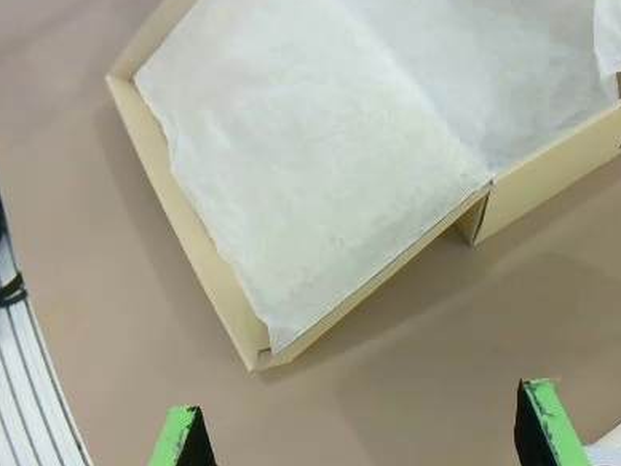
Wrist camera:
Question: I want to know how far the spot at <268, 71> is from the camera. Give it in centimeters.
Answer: 47.0 centimeters

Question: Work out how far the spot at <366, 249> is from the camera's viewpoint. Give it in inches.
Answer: 16.1 inches

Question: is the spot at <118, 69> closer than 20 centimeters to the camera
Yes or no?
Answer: no

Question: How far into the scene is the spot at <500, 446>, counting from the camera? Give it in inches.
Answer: 15.9 inches

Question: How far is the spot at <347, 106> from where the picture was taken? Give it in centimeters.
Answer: 42.1 centimeters

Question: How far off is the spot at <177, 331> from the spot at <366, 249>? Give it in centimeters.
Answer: 18.2 centimeters

